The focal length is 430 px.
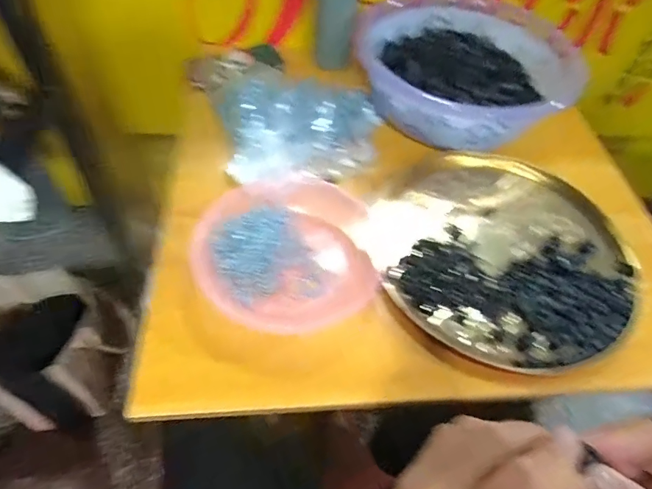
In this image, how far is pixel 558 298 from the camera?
44.9 centimetres

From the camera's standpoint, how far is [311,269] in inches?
18.08

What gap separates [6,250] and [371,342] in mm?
944

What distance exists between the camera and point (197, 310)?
1.411 ft

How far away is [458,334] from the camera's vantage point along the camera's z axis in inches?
16.68

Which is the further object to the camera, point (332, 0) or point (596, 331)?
point (332, 0)

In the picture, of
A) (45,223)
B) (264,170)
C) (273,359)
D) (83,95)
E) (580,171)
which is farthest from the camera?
(45,223)

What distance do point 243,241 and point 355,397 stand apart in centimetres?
19.5

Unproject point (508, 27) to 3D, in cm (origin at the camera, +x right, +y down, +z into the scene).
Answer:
(26.9, -31.8, 63.7)

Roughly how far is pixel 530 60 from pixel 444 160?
0.221 m

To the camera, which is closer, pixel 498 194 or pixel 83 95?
pixel 498 194

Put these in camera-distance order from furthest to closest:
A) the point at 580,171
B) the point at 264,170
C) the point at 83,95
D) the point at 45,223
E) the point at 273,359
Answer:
the point at 45,223 → the point at 83,95 → the point at 580,171 → the point at 264,170 → the point at 273,359

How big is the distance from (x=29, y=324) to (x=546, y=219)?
866 mm

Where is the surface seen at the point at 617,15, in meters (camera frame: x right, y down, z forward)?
(0.466, -0.365, 0.691)

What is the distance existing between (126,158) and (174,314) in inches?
19.83

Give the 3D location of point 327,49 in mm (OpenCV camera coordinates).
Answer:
(3, -300, 672)

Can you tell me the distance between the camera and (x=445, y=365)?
0.414 meters

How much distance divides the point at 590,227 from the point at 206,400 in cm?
46.7

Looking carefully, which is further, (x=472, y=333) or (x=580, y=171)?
(x=580, y=171)

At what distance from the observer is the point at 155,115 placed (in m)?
0.779

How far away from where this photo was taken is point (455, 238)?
0.499 meters

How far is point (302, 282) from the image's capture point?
1.484ft

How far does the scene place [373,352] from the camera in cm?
42.5
